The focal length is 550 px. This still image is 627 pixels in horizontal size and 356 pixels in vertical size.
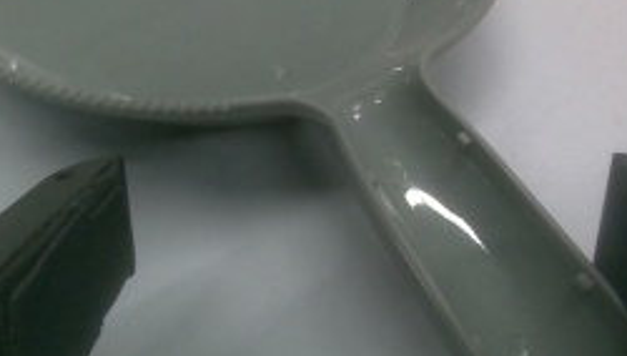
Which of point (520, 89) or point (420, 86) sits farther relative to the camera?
point (520, 89)

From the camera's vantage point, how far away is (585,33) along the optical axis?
0.607 feet

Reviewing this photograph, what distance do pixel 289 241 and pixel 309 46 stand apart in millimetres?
65

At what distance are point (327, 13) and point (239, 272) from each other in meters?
0.092

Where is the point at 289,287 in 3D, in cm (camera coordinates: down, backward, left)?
(2.5, -12.7, 0.6)

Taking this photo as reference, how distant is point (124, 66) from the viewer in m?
0.153

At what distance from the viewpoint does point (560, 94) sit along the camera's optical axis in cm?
16.9

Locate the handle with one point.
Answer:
(480, 246)

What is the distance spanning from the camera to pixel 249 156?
0.144 m

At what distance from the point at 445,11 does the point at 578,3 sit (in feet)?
0.179

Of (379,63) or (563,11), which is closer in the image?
(379,63)

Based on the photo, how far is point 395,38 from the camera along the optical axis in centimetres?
17.2

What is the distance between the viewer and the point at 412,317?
0.127m

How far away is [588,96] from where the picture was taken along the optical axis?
170 mm

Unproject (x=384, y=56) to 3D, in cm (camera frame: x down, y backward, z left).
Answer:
(-3.7, -16.5, -2.2)

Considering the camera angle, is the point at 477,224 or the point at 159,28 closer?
the point at 477,224

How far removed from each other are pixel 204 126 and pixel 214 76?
0.68 inches

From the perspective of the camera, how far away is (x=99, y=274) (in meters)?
0.081
